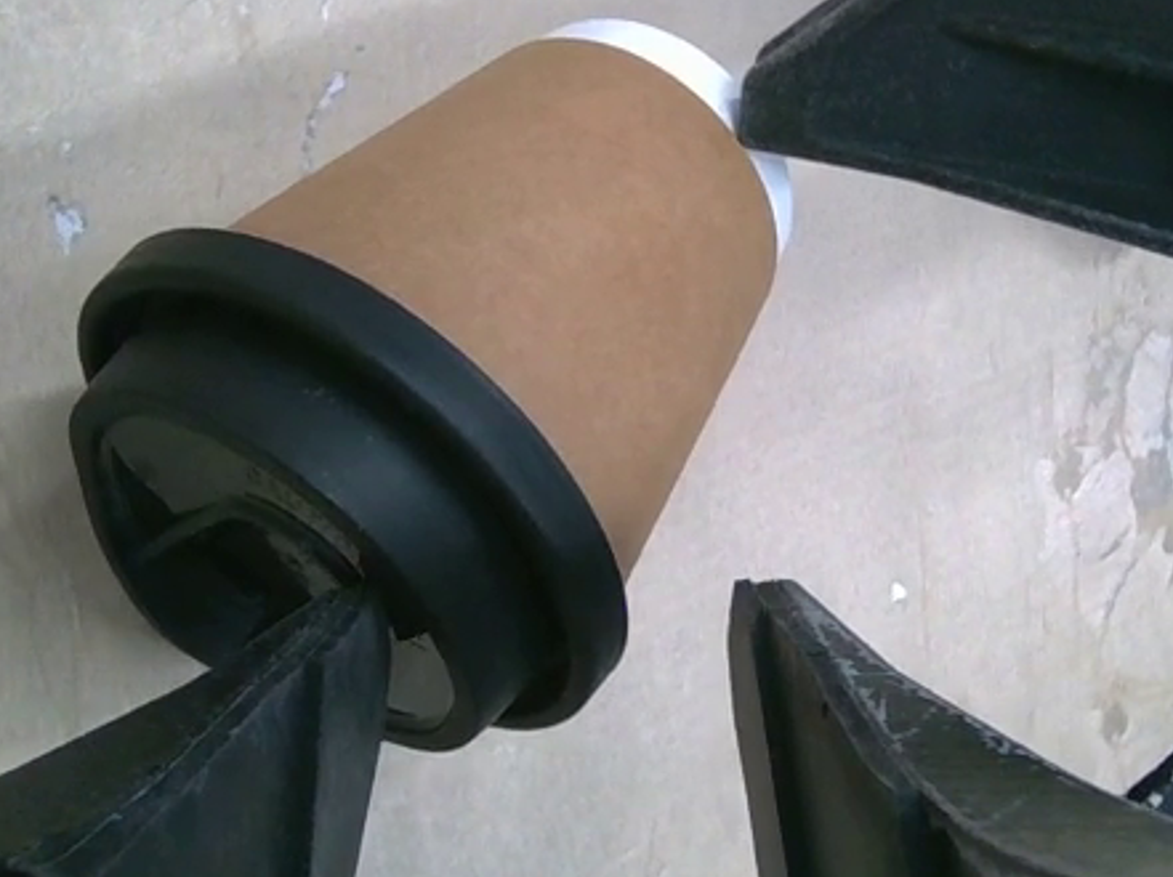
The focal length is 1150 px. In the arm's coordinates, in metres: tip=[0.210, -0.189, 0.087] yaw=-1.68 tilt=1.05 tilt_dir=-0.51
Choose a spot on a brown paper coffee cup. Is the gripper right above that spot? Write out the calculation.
Brown paper coffee cup: at (554, 211)
Spot straight below the gripper: (564, 607)
Gap right in the image ≈ -0.001 m
Gap up in the image ≈ 0.053 m
Image right, in the arm's axes = (cos(yaw), sin(yaw)) = (cos(-1.68), sin(-1.68)) = (-0.109, -0.994)
Image up, in the arm's axes = (-sin(yaw), cos(yaw)) = (0.994, -0.109)
Move = gap right × image right + gap up × image up = -0.001 × (-0.109, -0.994) + 0.053 × (0.994, -0.109) = (0.053, -0.005) m
Target = tip + move = (0.210, -0.189) + (0.053, -0.005) = (0.263, -0.194) m
Distance to move = √(0.053² + (-0.005)²) = 0.053 m
Lined up (within 0.02 m)? 0.053 ≥ 0.02, so no
